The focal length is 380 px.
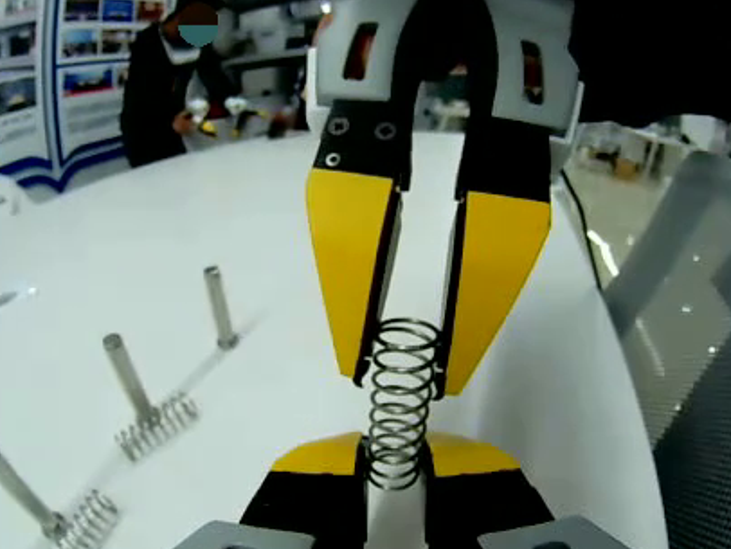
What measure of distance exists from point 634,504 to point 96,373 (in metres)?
0.33

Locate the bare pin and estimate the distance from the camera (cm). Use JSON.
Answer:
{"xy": [218, 305], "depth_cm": 23.5}

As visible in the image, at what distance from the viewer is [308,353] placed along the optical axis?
0.25m

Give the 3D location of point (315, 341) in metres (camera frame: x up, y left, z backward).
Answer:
(-0.046, 0.034, -0.260)

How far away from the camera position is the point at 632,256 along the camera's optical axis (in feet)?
0.90

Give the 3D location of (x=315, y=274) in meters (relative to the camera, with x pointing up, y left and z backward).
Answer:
(0.000, 0.046, -0.351)

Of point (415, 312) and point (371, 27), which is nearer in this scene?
point (371, 27)

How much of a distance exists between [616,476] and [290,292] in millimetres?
274

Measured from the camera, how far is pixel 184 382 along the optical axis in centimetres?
21.7

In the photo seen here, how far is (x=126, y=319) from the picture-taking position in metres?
0.28

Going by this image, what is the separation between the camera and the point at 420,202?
0.56 meters

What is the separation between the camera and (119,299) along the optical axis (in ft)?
1.01

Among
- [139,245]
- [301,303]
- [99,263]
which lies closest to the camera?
[301,303]

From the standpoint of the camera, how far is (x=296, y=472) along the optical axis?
81mm

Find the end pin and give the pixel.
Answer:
[13,485]

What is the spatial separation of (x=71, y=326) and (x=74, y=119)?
2.13 m

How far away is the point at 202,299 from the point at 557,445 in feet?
0.94

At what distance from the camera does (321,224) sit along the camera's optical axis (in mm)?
85

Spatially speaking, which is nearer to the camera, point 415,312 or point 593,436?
point 593,436
